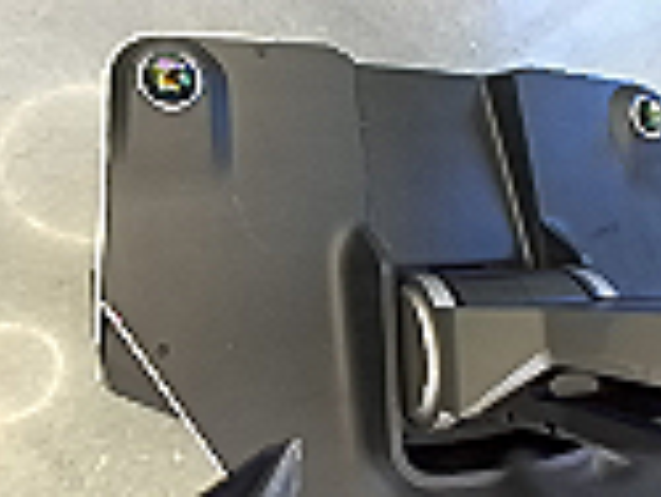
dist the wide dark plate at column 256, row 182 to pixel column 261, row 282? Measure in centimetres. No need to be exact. 9 centimetres
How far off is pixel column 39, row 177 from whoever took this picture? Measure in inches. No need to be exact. 27 inches
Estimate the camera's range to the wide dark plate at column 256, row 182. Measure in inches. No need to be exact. 17 inches
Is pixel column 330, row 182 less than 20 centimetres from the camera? no
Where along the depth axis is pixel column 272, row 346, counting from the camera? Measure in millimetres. 406 millimetres
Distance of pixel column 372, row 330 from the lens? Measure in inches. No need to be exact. 16 inches
